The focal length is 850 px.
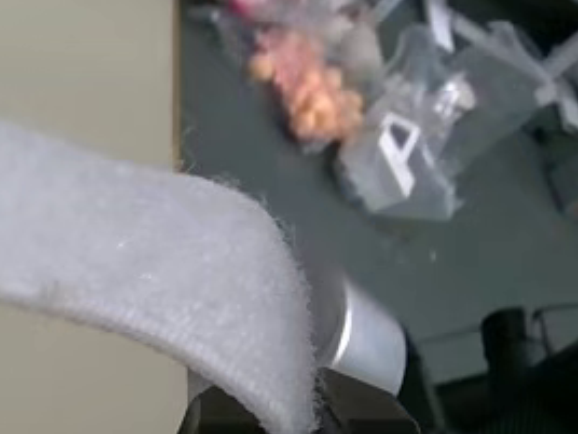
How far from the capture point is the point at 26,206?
7.7cm

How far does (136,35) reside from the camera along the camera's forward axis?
22.3 cm

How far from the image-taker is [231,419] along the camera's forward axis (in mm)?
74

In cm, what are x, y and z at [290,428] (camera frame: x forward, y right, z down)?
(7.4, 0.0, 1.9)

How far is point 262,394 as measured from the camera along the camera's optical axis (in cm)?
7.4

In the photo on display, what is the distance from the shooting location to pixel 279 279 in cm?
8.1

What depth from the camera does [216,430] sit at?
0.072 meters

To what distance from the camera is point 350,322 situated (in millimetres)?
388

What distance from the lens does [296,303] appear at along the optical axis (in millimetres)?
82

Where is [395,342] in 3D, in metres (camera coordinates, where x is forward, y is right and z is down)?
(0.394, 0.049, 0.058)

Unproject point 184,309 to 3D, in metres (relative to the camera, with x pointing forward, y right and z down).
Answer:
(0.074, -0.009, 0.008)

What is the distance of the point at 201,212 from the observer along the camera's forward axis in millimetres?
81
